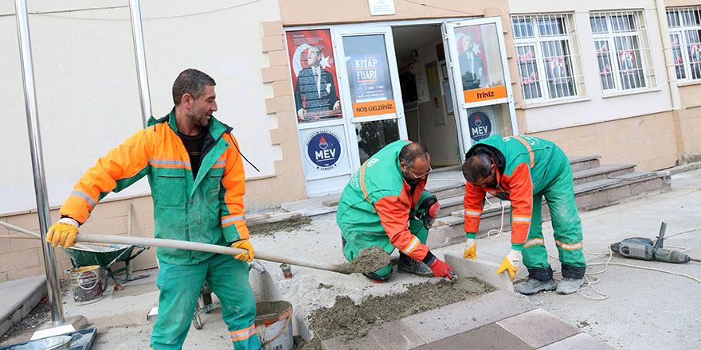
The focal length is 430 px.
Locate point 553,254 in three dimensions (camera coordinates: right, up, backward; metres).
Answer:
(1.91, -0.75, -4.03)

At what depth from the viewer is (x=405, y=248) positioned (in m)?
3.01

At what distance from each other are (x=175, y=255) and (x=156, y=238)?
0.50 ft

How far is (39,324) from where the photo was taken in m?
4.44

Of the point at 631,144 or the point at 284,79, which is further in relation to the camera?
the point at 631,144

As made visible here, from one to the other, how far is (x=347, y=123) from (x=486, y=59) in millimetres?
2775

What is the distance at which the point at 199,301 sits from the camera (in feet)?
12.2

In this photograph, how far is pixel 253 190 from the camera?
20.5 feet

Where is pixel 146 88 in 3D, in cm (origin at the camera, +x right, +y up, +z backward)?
(-202, 85, -423)

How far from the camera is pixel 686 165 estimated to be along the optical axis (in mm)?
8492

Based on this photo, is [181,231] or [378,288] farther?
[378,288]

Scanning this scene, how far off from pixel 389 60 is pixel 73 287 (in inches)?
214

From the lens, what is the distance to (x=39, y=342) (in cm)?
271

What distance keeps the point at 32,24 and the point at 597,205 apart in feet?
26.0

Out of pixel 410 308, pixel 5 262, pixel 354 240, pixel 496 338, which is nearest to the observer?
pixel 496 338

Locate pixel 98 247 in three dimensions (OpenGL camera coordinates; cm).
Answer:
(-331, -96, -562)

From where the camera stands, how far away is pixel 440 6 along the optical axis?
7.41 meters

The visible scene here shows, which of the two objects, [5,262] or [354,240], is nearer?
[354,240]

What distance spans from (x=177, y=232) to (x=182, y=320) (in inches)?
20.1

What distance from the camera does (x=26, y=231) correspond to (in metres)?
5.03

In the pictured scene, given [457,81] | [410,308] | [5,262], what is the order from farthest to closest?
[457,81]
[5,262]
[410,308]

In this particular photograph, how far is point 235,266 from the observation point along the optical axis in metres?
2.74

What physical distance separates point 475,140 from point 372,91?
2155mm
